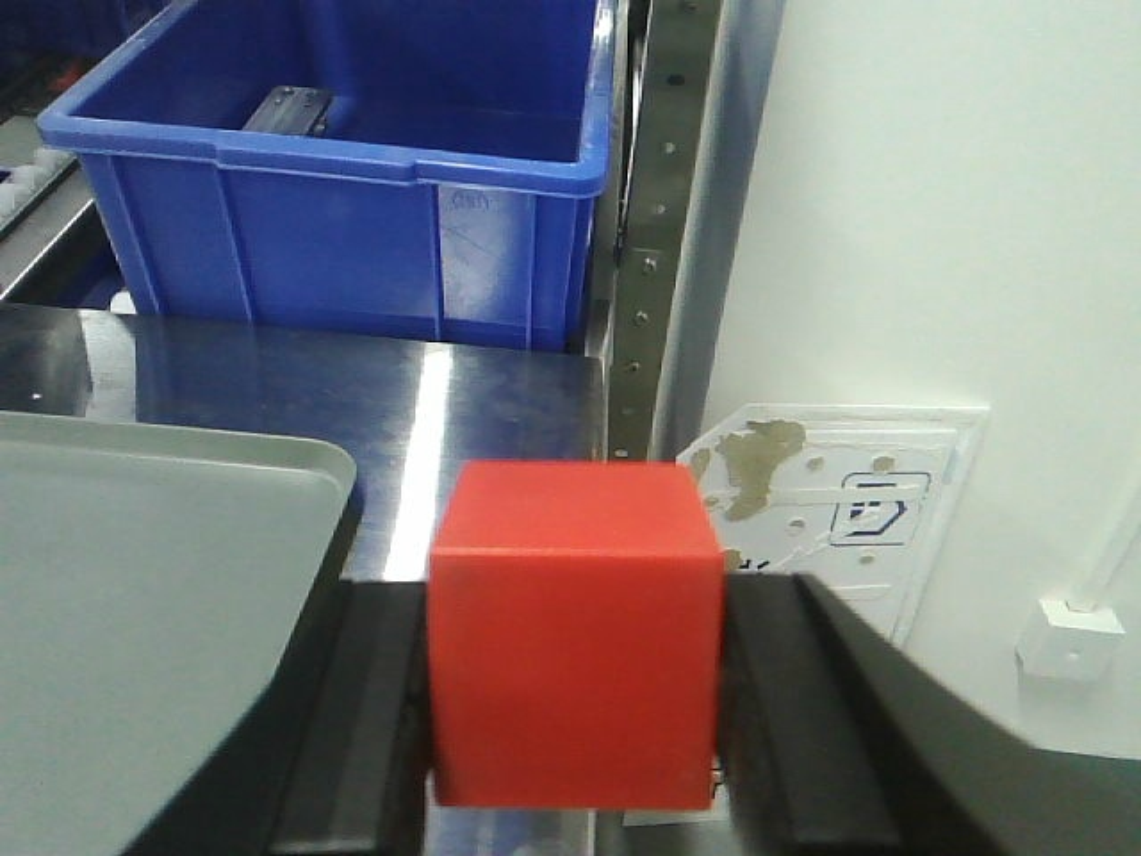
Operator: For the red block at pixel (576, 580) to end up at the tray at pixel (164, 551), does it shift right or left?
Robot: Left
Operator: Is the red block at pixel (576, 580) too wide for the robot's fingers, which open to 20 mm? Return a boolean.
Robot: True
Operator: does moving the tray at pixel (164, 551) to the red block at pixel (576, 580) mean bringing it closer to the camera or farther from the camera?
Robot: Closer
